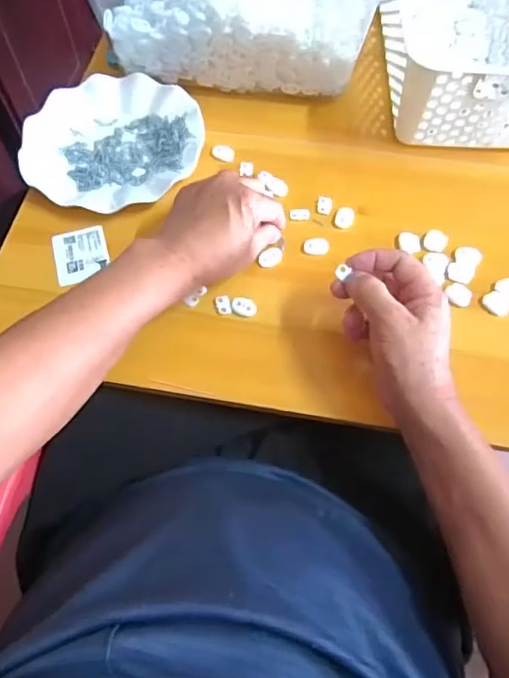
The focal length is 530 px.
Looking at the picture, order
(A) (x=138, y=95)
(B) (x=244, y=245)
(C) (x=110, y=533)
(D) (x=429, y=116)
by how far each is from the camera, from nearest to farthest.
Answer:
1. (C) (x=110, y=533)
2. (B) (x=244, y=245)
3. (D) (x=429, y=116)
4. (A) (x=138, y=95)

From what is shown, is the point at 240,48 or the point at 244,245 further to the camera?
the point at 240,48

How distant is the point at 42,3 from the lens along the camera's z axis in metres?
0.901

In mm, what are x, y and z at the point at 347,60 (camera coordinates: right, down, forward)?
(96, -286, 525)

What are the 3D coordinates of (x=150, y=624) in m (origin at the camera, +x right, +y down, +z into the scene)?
(-0.053, 0.144, 0.281)

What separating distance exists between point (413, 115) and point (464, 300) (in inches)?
7.62

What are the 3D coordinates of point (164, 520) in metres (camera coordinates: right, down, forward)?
(-0.057, 0.115, 0.348)

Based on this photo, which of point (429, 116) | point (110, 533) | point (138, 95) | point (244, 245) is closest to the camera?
point (110, 533)

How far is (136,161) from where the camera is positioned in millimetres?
547

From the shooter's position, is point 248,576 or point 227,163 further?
point 227,163

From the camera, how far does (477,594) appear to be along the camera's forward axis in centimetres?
36.0

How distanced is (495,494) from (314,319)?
19.6cm

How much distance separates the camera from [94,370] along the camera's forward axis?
0.381 m

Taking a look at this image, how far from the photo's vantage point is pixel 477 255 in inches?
19.17

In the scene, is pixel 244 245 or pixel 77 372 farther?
pixel 244 245

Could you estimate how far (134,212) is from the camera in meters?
0.518

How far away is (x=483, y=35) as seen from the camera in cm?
62.1

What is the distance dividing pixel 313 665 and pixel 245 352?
249 mm

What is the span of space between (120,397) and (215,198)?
190 mm

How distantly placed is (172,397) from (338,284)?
17.8 cm

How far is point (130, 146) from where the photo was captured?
0.554 metres

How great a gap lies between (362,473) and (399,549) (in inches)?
2.66

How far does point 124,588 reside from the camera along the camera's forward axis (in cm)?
30.0
